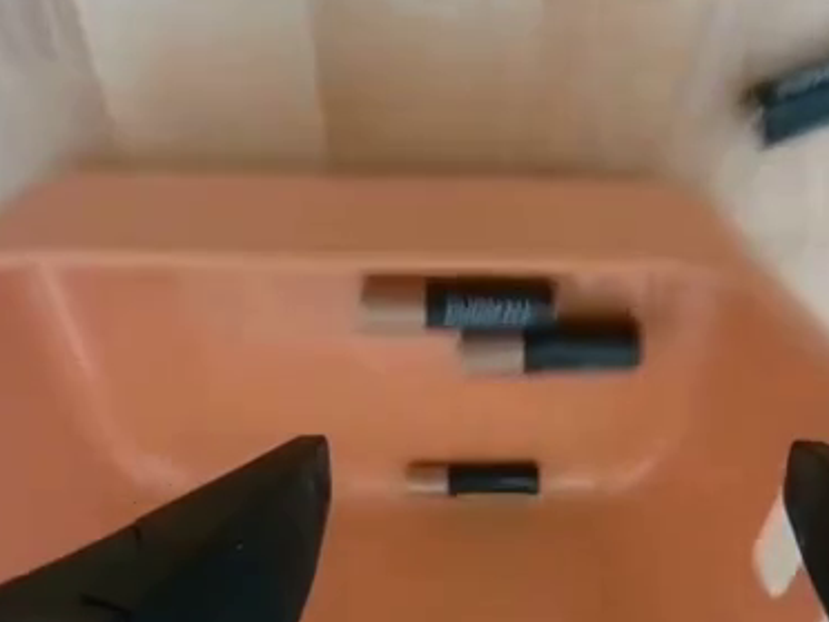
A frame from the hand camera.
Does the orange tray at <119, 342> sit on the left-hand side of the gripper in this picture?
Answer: Yes
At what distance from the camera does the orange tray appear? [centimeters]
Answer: That's 19.7 cm.
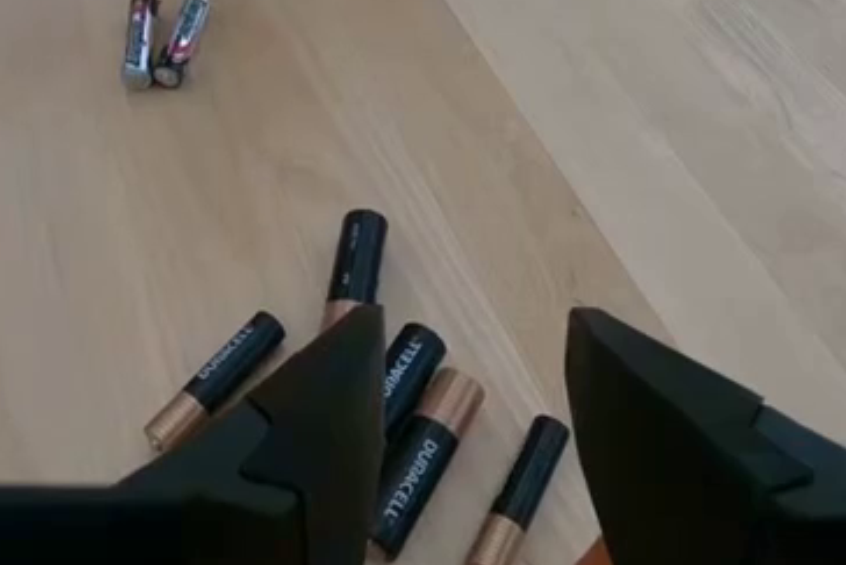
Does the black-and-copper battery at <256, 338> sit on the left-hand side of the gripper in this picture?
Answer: Yes
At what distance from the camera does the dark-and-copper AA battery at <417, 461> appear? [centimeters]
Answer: That's 18.3 cm.
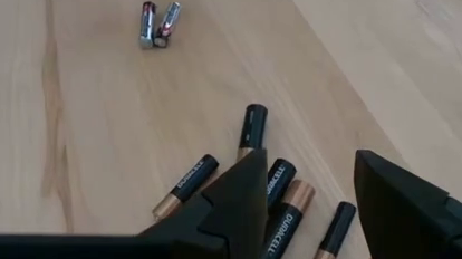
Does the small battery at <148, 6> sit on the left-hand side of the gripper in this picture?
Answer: Yes
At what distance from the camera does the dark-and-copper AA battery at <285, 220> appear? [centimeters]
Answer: That's 18.4 cm.
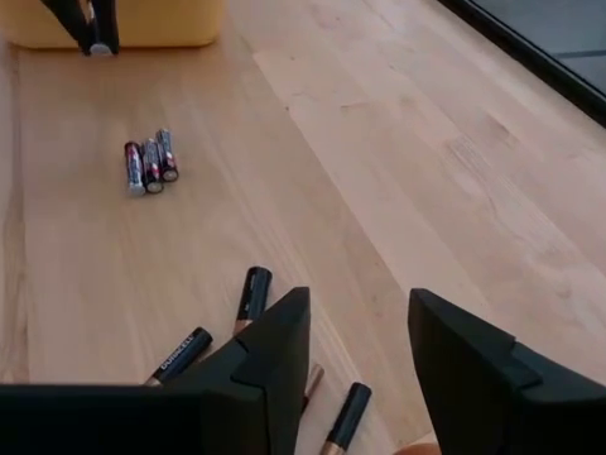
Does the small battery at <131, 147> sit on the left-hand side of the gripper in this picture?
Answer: Yes
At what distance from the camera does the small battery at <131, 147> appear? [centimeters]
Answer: That's 26.5 cm.
